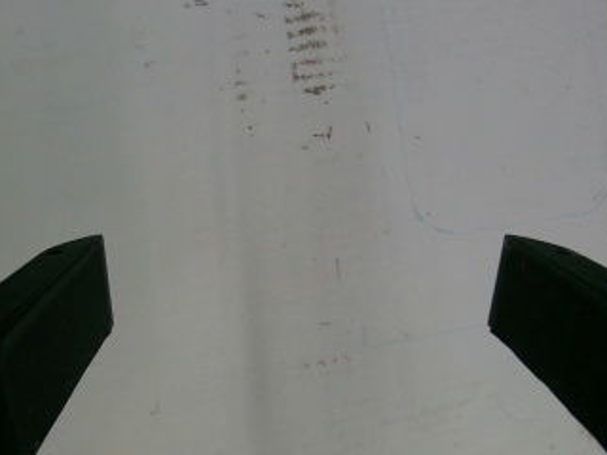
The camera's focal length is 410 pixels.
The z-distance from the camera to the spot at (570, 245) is 345 mm.
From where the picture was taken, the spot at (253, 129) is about 291 mm away.
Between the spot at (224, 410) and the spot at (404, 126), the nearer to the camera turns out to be the spot at (224, 410).
